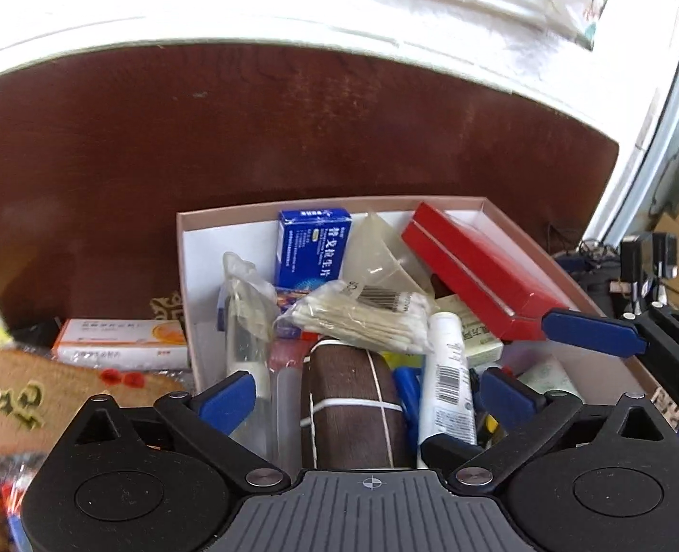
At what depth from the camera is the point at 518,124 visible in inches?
13.06

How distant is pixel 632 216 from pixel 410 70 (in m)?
0.85

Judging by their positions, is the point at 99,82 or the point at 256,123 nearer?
the point at 99,82

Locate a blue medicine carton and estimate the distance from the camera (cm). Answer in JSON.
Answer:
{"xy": [313, 245], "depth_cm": 28.2}

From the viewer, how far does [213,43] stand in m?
0.18

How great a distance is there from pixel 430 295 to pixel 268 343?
0.485 ft

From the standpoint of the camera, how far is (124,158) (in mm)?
202

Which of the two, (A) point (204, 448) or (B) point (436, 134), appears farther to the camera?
(B) point (436, 134)

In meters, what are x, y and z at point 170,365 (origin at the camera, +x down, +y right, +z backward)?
(0.064, -0.125, -0.235)

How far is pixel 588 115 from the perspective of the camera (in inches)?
16.60

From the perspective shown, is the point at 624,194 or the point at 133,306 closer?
the point at 133,306

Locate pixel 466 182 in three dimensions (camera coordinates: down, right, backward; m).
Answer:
(-0.101, 0.134, -0.356)

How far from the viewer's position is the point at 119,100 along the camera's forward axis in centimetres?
17.8

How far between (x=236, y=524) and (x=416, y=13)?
0.34m

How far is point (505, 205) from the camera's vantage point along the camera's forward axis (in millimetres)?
409

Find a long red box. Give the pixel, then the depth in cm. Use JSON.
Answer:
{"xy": [479, 274], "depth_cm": 25.3}

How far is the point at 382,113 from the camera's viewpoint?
26.8cm

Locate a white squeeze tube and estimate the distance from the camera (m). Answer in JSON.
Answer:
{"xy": [448, 379], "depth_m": 0.208}

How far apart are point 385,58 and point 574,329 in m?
0.23

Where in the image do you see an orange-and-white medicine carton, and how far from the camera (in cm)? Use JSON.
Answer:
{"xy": [120, 341], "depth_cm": 23.7}

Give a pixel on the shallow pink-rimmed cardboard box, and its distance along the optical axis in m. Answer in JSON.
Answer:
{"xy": [455, 203], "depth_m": 0.337}

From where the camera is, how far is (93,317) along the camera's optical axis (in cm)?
26.0
